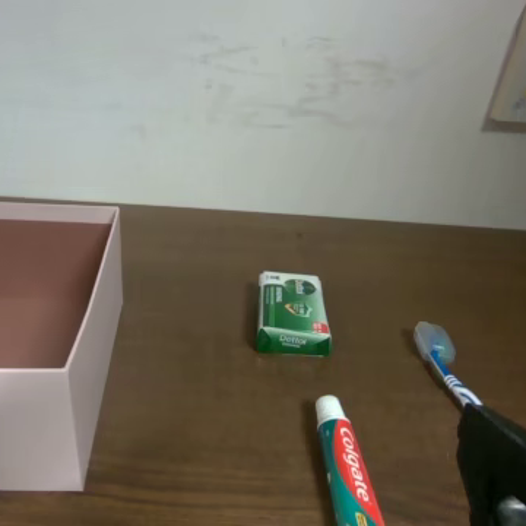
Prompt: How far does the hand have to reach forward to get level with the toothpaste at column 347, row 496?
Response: 10.6 cm

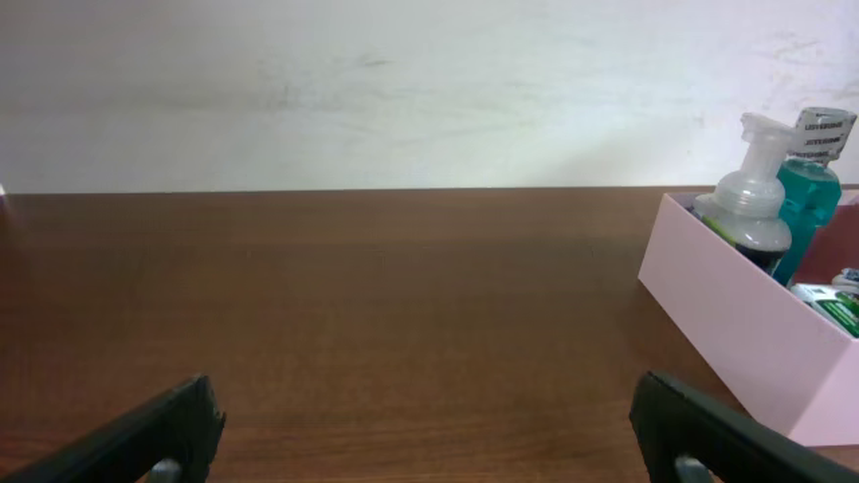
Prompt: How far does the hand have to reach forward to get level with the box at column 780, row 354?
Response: 14.3 cm

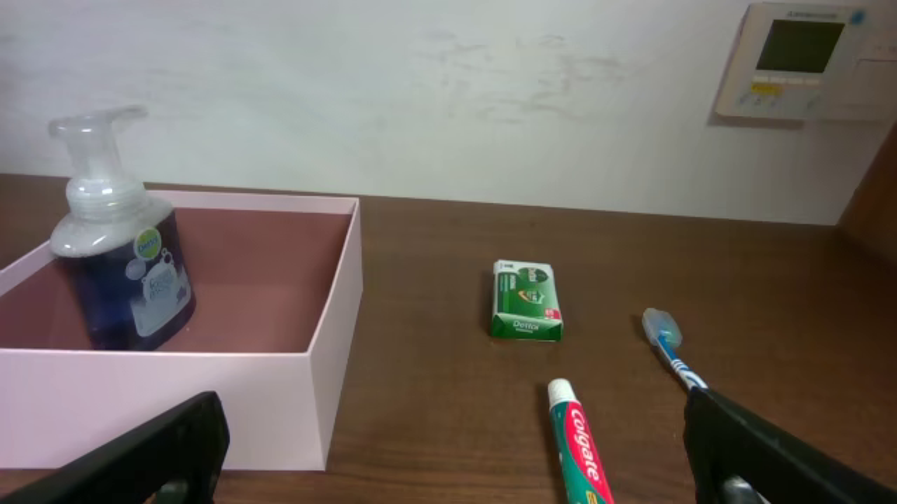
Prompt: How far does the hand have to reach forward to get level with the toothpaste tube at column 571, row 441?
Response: 12.7 cm

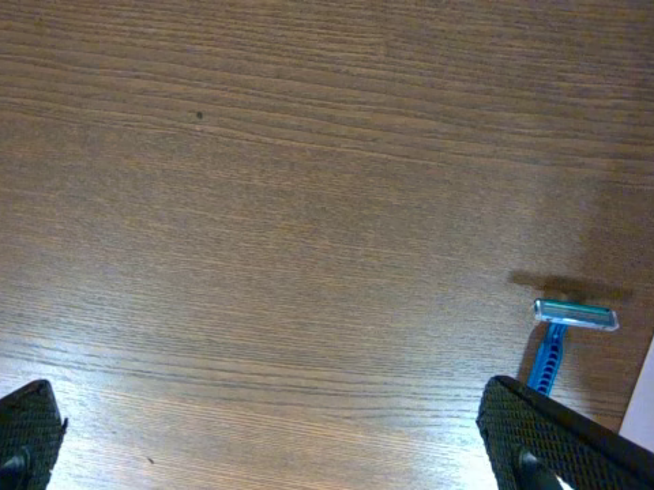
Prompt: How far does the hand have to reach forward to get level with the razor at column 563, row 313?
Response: 12.9 cm

